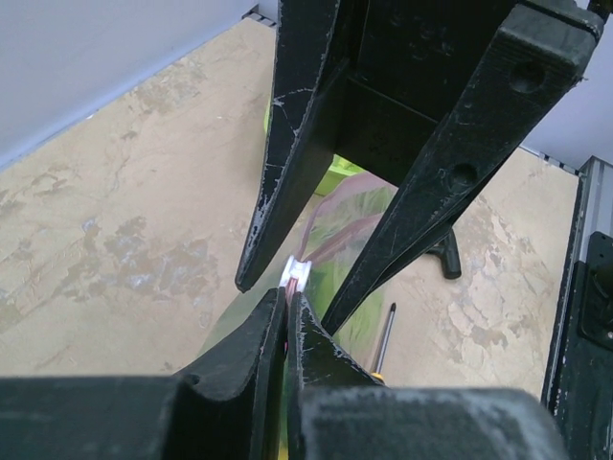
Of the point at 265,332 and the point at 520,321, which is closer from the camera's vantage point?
the point at 265,332

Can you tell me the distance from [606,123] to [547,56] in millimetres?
778

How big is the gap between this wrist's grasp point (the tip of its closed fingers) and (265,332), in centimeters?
4.6

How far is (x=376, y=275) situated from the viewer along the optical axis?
142mm

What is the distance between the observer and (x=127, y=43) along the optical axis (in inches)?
24.62

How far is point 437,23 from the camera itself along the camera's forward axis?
120mm

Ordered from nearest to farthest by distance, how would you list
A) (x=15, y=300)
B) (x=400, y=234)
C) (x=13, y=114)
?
1. (x=400, y=234)
2. (x=15, y=300)
3. (x=13, y=114)

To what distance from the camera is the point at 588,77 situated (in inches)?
26.53

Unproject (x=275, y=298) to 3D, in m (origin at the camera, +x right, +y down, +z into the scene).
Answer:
(-0.010, 0.022, 0.133)

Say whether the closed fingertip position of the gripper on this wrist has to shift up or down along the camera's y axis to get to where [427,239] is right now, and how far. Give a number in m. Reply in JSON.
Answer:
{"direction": "up", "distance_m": 0.022}

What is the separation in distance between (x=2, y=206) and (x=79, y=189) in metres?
0.085

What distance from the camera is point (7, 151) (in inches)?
21.03

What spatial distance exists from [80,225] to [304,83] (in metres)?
0.455

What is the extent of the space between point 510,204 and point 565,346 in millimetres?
232

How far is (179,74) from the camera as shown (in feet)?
2.271

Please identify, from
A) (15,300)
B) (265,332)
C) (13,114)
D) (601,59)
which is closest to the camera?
(265,332)

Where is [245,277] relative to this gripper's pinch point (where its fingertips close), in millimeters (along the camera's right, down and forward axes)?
(-17, -7, 10)

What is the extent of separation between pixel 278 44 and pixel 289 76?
0.40 inches

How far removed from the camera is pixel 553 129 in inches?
29.77

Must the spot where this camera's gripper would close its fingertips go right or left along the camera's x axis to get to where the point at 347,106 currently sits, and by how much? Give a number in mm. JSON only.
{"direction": "right", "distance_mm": 22}

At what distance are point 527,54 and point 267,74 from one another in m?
0.689

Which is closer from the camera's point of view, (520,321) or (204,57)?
(520,321)

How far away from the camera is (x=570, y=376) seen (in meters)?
0.486

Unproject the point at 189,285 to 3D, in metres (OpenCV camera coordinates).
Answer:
(-0.135, 0.063, 0.475)

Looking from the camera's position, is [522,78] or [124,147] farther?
[124,147]

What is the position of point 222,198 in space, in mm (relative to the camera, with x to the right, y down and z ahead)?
(-112, -41, 556)

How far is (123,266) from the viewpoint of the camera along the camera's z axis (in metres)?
0.474
